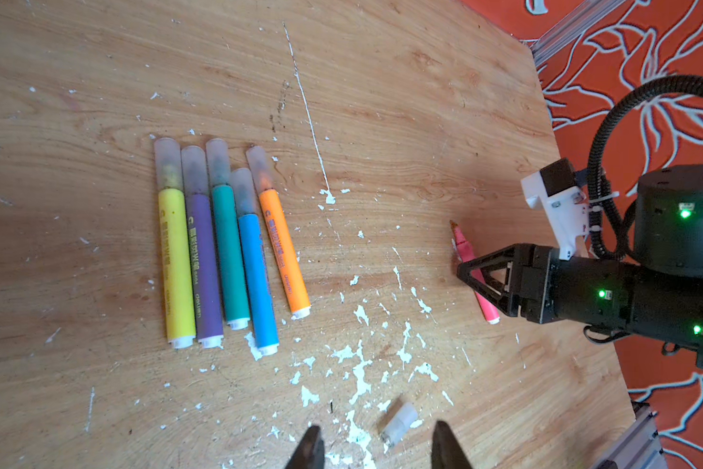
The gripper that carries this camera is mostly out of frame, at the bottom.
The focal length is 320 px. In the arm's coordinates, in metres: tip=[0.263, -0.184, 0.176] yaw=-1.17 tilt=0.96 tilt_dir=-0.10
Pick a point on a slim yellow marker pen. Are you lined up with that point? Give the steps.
Slim yellow marker pen: at (171, 199)
Where the gripper would land, going straight down: (234, 405)
Offset right in the picture ≈ -0.059 m
Offset up in the picture ≈ 0.124 m
Picture right, in the arm's axes = (cos(yaw), sin(yaw)) = (cos(-1.17), sin(-1.17)) = (0.390, -0.921)
Picture up, in the arm's axes = (-sin(yaw), cos(yaw)) = (0.921, 0.390)
Move = offset right * picture right + offset up * picture up = -0.059 * (0.390, -0.921) + 0.124 * (0.921, 0.390) = (0.091, 0.103) m
Goal = tip + move = (0.263, -0.184) + (0.091, 0.103) = (0.354, -0.081) m
Length of the move = sqrt(0.091^2 + 0.103^2) = 0.137 m
Lined up (within 0.02 m)? 0.137 >= 0.02, so no
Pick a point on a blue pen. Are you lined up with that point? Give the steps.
Blue pen: at (241, 177)
Where the gripper would land, going straight down: (234, 405)
Offset right in the picture ≈ -0.018 m, after correcting for the viewing angle (in raw pixels, the point is right of the landing spot)
Offset up in the picture ≈ 0.155 m
Picture right, in the arm's axes = (cos(yaw), sin(yaw)) = (cos(-1.17), sin(-1.17)) = (0.390, -0.921)
Picture up, in the arm's axes = (-sin(yaw), cos(yaw)) = (0.921, 0.390)
Move = offset right * picture right + offset up * picture up = -0.018 * (0.390, -0.921) + 0.155 * (0.921, 0.390) = (0.136, 0.077) m
Goal = tip + move = (0.263, -0.184) + (0.136, 0.077) = (0.399, -0.107) m
Length of the move = sqrt(0.136^2 + 0.077^2) = 0.156 m
Lined up (within 0.02 m)? 0.156 >= 0.02, so no
